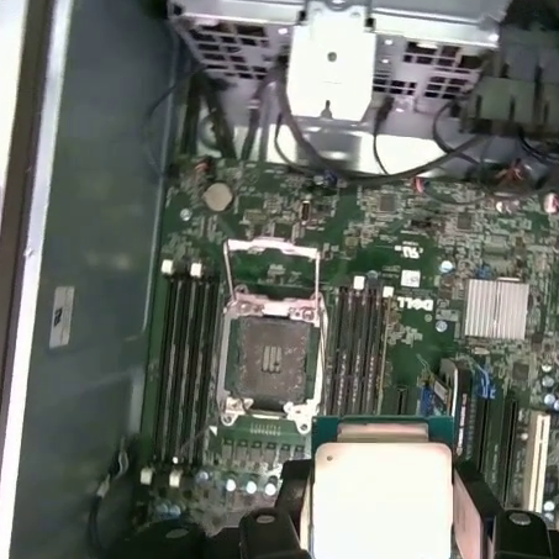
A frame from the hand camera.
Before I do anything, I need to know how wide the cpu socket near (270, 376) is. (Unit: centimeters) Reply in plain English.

The cpu socket near (270, 376) is roughly 7.4 centimeters across.

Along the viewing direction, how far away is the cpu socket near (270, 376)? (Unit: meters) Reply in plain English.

The camera sees the cpu socket near (270, 376) at a depth of 0.355 meters.

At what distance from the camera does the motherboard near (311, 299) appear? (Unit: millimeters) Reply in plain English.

The motherboard near (311, 299) lies at roughly 355 millimeters from the camera.

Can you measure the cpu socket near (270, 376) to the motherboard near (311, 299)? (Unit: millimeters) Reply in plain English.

The actual distance between the cpu socket near (270, 376) and the motherboard near (311, 299) is close to 64 millimeters.

